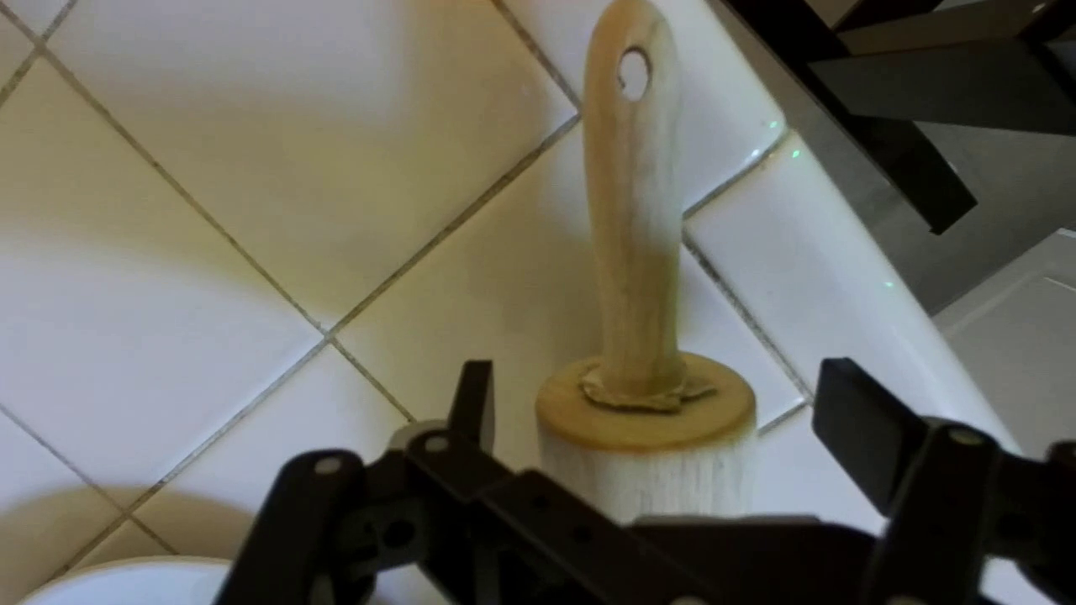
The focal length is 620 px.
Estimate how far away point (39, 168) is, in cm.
18.9
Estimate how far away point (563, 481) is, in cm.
14.7
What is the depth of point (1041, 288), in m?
0.897
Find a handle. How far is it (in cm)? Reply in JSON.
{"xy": [629, 127], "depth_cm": 13.4}
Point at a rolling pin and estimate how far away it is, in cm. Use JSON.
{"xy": [644, 408], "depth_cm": 14.8}
